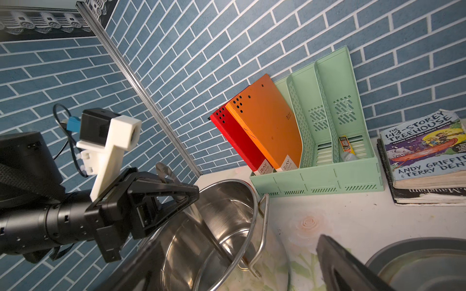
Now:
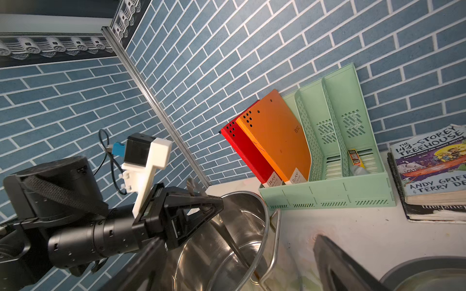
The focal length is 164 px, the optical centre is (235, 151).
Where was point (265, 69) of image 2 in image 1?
[257, 52]
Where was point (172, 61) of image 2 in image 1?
[158, 42]
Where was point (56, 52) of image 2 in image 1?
[24, 29]
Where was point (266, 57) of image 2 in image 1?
[257, 39]
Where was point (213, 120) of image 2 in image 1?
[203, 107]
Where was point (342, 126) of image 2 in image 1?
[334, 113]
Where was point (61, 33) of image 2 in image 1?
[29, 7]
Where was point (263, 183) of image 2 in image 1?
[254, 171]
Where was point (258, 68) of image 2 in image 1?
[249, 51]
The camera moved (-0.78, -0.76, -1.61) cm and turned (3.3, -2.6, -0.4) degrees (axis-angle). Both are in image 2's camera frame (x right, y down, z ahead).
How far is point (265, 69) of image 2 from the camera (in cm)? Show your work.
Match in image 1: (257, 52)
Lens distortion: small, but non-square pixels can throw off triangulation
Depth ≈ 60.7 cm
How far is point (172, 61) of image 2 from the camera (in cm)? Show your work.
Match in image 1: (158, 42)
Lens distortion: small, but non-square pixels can throw off triangulation
Depth ≈ 76.5 cm
